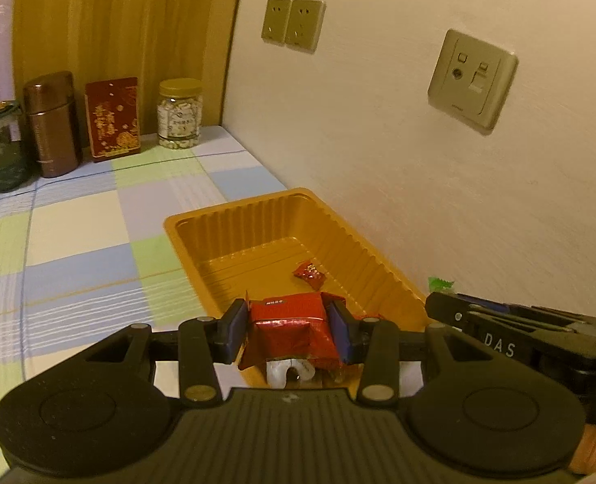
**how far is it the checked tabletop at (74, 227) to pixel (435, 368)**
Approximately 48.0 centimetres

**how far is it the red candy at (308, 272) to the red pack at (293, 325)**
Approximately 24.4 centimetres

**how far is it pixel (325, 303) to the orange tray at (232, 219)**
Approximately 25.4 centimetres

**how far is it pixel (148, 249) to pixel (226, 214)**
Approximately 12.2 centimetres

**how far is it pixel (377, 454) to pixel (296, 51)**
Approximately 52.9 centimetres

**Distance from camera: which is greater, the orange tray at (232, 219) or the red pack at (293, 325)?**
The orange tray

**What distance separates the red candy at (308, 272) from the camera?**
Approximately 38.0 centimetres

